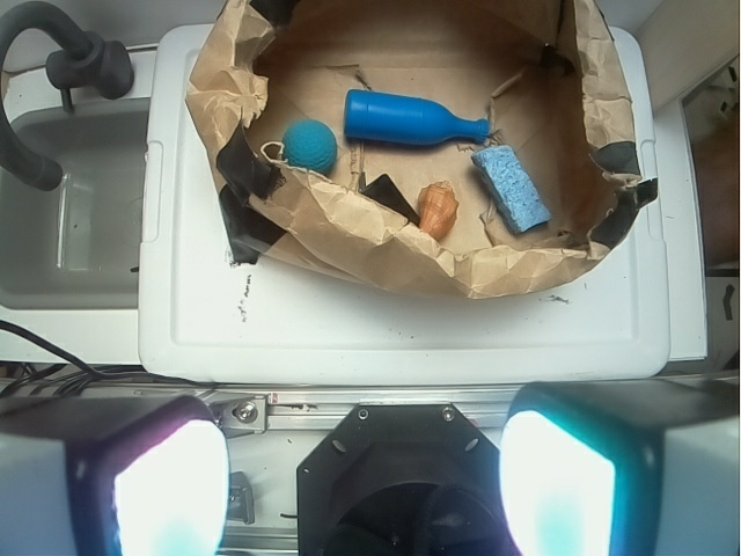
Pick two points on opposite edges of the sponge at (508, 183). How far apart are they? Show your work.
True size ≈ 6.6 cm
Edges: (489, 147), (532, 227)
Size in the image = √((532 − 489)² + (227 − 147)²) = 91 px
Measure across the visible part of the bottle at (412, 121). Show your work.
True size ≈ 11.2 cm
Edges: (343, 113), (489, 131)
Size in the image = √((489 − 343)² + (131 − 113)²) = 147 px
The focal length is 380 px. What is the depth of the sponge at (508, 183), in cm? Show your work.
Depth = focal length × true size ÷ size in the image = 380 × 6.6 ÷ 91 = 27.6 cm
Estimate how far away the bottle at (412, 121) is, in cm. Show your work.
Depth = focal length × true size ÷ size in the image = 380 × 11.2 ÷ 147 = 29.0 cm
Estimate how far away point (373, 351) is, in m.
0.283
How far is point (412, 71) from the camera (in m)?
0.301
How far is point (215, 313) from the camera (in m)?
0.286
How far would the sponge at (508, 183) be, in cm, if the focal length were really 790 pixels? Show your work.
Depth = focal length × true size ÷ size in the image = 790 × 6.6 ÷ 91 = 57.3 cm
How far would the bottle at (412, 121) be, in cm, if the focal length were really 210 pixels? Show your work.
Depth = focal length × true size ÷ size in the image = 210 × 11.2 ÷ 147 = 16.0 cm
